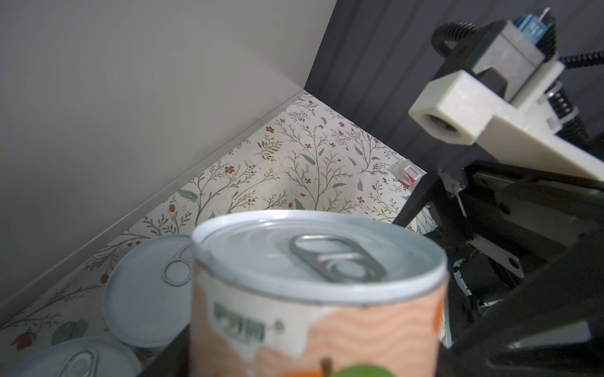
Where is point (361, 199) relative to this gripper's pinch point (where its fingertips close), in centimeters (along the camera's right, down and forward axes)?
(10.8, -3.3, 29.1)

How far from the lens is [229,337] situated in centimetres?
4.8

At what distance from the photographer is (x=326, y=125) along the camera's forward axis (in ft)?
1.603

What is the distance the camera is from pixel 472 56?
3.72 inches

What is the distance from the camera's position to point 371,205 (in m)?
0.386

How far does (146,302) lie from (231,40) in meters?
0.228

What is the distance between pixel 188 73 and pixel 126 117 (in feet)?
0.205

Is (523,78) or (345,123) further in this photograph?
(345,123)

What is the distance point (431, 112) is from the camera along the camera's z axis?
0.103m

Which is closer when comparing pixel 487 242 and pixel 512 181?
pixel 512 181

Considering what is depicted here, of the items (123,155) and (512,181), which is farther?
(123,155)

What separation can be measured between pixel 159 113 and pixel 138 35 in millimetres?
61

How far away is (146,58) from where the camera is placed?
0.152m

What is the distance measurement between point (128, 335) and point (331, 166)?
13.65 inches

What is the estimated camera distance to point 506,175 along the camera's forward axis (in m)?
0.139

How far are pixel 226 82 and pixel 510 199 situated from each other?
27.0cm

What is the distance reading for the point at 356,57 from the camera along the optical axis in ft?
1.703

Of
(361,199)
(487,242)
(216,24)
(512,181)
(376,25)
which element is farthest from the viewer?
(376,25)

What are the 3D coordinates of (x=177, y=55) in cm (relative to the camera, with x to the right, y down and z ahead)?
(-10.2, -10.2, 17.2)

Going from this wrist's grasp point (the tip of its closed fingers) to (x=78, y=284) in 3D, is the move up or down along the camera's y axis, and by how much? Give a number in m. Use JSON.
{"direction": "down", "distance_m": 0.027}

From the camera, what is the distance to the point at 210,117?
25.6 cm

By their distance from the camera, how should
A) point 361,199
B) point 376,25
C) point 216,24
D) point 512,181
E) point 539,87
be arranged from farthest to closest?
point 376,25, point 361,199, point 216,24, point 512,181, point 539,87

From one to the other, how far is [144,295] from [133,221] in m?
0.111

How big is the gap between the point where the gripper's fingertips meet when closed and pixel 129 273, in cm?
13.7

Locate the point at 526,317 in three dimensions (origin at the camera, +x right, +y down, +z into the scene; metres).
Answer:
(0.091, 0.049, 0.086)

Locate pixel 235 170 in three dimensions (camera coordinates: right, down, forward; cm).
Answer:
(-10.1, -2.5, 31.8)

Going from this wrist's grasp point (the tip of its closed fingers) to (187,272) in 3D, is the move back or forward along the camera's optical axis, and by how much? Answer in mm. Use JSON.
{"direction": "forward", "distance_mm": 73}
